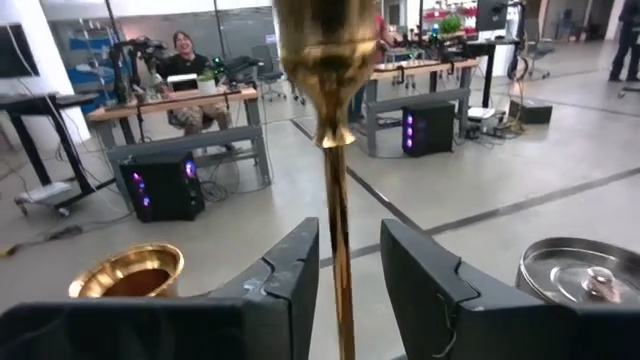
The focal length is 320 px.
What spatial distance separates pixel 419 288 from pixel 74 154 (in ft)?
11.809

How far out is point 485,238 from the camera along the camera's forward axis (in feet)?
6.946

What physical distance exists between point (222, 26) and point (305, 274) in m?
4.930

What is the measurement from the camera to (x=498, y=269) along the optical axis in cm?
183.3

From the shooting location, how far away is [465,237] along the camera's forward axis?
2.148 meters

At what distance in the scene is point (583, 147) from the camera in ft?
10.845

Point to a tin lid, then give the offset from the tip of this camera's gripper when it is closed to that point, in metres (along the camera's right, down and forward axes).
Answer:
[585, 275], offset (0.141, 0.034, 0.074)

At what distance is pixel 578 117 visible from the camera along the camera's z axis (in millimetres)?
4102

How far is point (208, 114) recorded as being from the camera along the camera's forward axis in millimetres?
3022

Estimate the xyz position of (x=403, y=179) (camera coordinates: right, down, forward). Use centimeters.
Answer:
(76.3, -3.0, 305.7)

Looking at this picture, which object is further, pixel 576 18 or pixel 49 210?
pixel 576 18

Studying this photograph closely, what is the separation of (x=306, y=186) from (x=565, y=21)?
5.980m

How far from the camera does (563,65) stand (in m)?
5.404

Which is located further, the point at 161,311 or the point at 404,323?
the point at 404,323

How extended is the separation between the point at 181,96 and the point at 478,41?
3008mm

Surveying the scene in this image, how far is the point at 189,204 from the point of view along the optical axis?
2547 mm

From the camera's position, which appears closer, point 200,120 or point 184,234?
point 184,234

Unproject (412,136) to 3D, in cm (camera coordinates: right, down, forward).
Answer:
(95.0, -48.8, 342.1)
